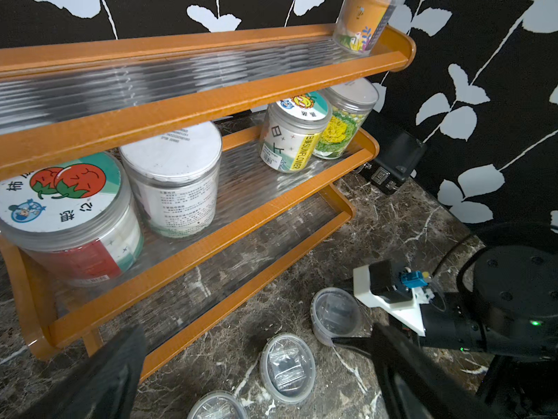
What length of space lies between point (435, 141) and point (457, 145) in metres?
0.05

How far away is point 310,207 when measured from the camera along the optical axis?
0.53m

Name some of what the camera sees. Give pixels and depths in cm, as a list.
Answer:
- tomato-lid jar (56, 203): 14.6 cm

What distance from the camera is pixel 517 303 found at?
20.3cm

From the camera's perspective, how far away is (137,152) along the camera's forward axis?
17.2 centimetres

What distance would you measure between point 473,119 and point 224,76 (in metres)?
0.68

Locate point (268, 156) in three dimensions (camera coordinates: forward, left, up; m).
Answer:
(0.334, 0.017, 0.071)

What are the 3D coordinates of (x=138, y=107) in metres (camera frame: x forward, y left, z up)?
(0.143, 0.091, 0.062)

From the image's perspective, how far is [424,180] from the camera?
75.5cm

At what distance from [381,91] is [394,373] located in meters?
0.83

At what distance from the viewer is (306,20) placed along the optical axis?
585 mm

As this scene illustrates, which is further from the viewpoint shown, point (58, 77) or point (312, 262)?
point (312, 262)

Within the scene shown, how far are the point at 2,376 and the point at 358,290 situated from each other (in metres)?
0.42

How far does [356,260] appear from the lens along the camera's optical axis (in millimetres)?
493

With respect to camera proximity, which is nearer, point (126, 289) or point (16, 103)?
point (16, 103)

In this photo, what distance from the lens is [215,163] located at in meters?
0.20

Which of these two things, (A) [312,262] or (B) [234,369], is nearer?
(B) [234,369]

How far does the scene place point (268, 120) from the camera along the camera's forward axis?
0.31 m
